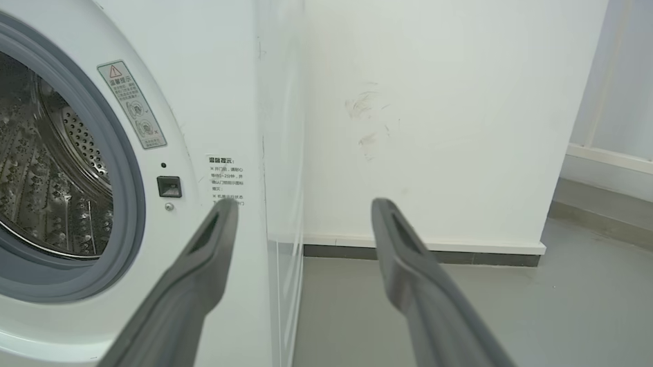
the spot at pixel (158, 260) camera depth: 37.1 cm
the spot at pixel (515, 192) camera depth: 97.7 cm
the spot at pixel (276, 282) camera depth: 38.9 cm
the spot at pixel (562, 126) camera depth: 91.5 cm
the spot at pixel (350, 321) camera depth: 82.8 cm
